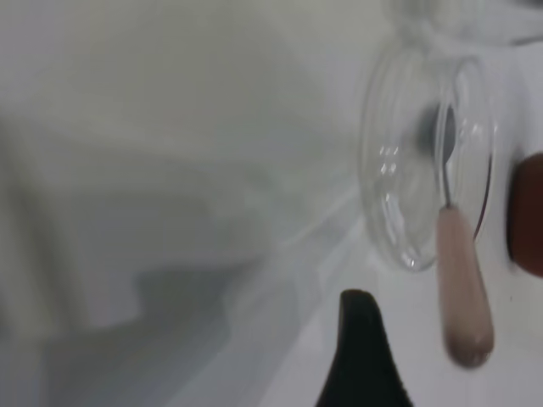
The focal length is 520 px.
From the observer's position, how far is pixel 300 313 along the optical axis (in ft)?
0.532

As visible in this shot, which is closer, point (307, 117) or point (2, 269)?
point (2, 269)

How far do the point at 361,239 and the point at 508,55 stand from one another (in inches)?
8.97

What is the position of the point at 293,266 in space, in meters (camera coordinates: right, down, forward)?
(0.005, 0.017, 0.157)

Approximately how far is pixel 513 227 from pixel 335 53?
25.1 centimetres

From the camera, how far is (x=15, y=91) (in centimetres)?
8.7

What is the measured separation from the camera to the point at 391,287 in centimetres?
21.7

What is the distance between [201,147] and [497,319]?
31.0 cm

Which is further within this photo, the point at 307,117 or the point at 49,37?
the point at 307,117

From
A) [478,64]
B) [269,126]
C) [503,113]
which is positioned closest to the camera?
[269,126]

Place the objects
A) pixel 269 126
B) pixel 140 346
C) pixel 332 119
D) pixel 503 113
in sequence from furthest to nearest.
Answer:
pixel 503 113 > pixel 332 119 > pixel 269 126 > pixel 140 346

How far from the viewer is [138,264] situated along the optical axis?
0.360 feet

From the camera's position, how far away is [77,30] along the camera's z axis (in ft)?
0.311

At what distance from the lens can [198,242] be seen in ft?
0.405

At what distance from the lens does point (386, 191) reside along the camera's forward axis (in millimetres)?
205

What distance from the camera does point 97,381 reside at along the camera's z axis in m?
0.104

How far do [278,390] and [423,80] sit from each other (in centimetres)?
14.6

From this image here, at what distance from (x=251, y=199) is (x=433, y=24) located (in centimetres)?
14.4

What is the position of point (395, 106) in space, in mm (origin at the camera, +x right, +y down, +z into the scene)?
(47, -41, 207)

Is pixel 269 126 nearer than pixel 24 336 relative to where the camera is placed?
No

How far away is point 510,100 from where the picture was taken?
1.167 feet

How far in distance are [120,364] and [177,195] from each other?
3.8 centimetres

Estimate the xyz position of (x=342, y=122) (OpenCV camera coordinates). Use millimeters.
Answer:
(22, -29, 175)
